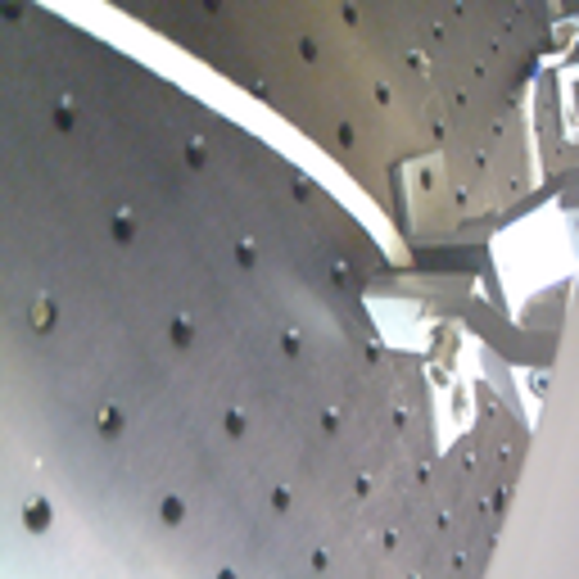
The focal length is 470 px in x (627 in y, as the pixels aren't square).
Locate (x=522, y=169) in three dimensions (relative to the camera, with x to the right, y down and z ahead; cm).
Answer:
(12.8, -4.8, 23.2)

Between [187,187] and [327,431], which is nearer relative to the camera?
[187,187]

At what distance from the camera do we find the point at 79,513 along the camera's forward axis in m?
0.099

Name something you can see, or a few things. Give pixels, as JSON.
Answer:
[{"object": "cable", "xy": [251, 119]}]

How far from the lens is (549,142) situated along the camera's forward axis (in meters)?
0.260

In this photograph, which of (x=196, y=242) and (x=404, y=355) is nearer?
(x=196, y=242)

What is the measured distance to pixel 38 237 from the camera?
9.6cm

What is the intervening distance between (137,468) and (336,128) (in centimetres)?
9.8

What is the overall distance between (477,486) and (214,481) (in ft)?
0.446

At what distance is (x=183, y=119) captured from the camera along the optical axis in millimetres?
118

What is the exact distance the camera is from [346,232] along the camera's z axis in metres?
0.151

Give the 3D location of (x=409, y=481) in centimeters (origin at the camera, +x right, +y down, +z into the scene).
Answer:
(4.7, 5.5, 16.9)

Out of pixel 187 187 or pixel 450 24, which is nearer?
pixel 187 187

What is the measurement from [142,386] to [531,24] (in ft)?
0.898

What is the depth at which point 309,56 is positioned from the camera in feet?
0.480

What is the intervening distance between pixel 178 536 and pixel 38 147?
0.079m

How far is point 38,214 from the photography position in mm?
96

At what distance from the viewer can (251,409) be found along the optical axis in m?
0.128
